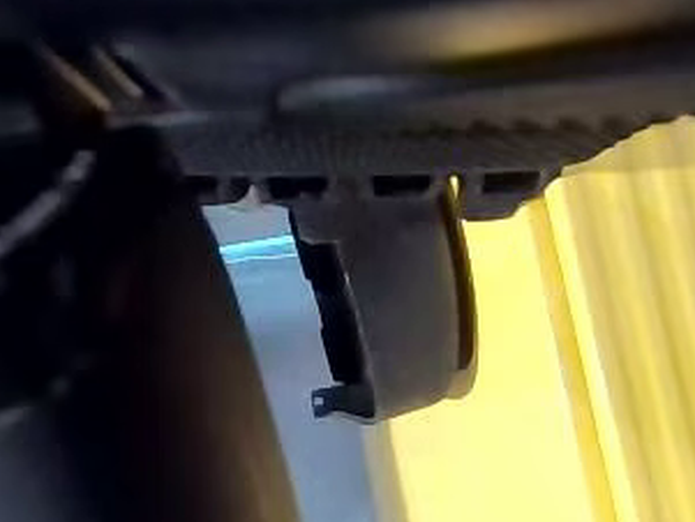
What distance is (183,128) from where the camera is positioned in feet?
0.21

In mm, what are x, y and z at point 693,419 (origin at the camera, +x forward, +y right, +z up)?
(144, 70, -33)

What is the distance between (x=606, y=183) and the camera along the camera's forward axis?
0.484 feet

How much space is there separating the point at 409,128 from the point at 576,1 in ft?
0.06

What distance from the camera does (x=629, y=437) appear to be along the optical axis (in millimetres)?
143

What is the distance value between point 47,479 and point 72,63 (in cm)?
3.3

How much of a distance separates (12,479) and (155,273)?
0.063 feet

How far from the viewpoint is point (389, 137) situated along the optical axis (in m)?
0.07

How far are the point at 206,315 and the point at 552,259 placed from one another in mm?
113

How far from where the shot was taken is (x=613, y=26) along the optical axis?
58 mm

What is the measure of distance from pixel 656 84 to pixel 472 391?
176 millimetres

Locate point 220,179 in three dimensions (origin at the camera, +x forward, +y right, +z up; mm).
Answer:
(80, -14, 9)

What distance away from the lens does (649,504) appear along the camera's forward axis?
0.464 feet

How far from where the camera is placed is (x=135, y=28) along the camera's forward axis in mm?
54

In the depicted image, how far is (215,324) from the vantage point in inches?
2.39

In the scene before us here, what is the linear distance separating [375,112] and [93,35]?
0.02m

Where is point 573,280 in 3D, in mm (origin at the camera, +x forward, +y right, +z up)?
(149, 47, -5)

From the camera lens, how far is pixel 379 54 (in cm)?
5.7
